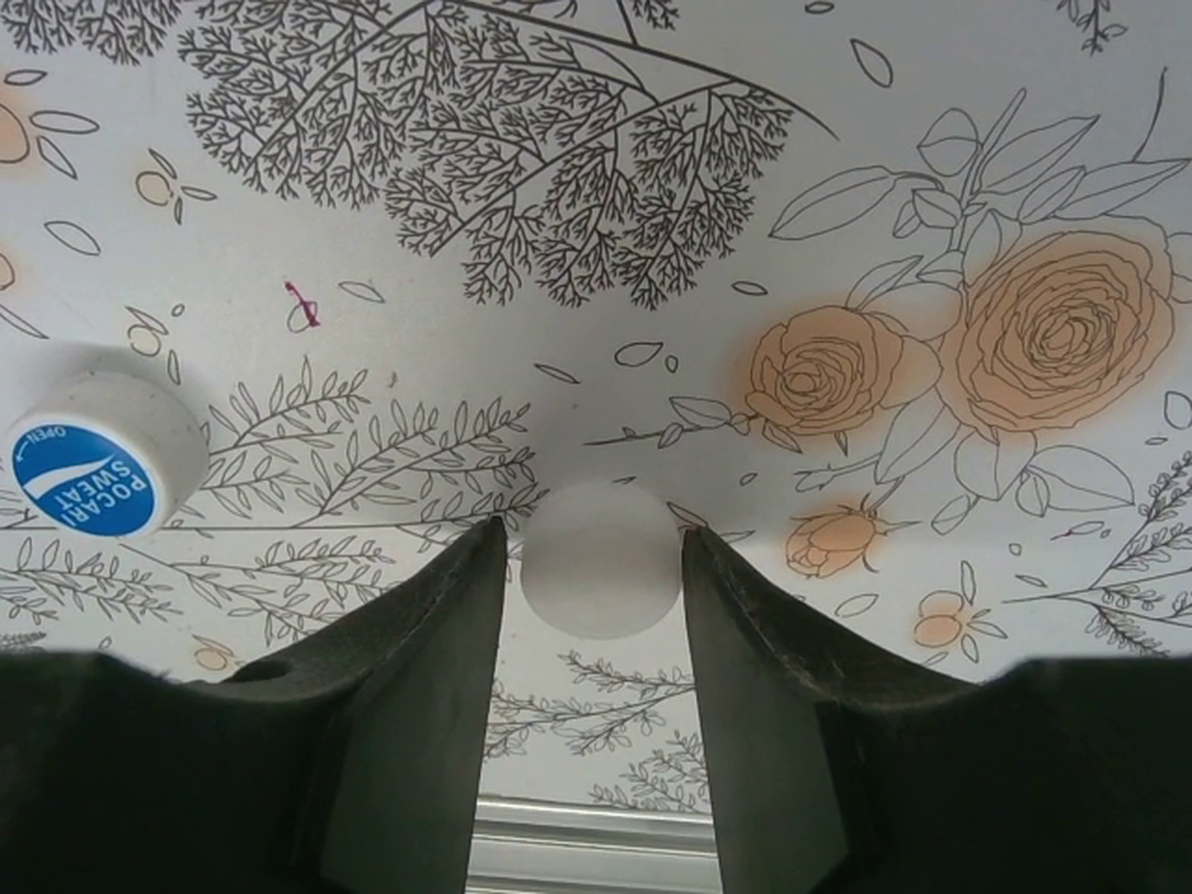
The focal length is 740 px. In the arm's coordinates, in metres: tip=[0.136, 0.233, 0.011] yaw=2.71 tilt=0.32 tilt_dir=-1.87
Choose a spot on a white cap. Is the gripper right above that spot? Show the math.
White cap: at (108, 455)
Where the gripper would land: (591, 538)
Gap right in the image: about -0.083 m
Gap up in the image: about 0.025 m
Image right, in the arm's axes = (cos(yaw), sin(yaw)) = (cos(2.71), sin(2.71)) = (-0.908, 0.418)
Image up, in the arm's axes = (-sin(yaw), cos(yaw)) = (-0.418, -0.908)
Move = gap right * image right + gap up * image up = -0.083 * (-0.908, 0.418) + 0.025 * (-0.418, -0.908) = (0.065, -0.057) m
Goal = tip + move = (0.136, 0.233) + (0.065, -0.057) = (0.201, 0.176) m
Length of the move = sqrt(0.065^2 + (-0.057)^2) = 0.086 m
Lined up (within 0.02 m)? 0.086 >= 0.02, so no
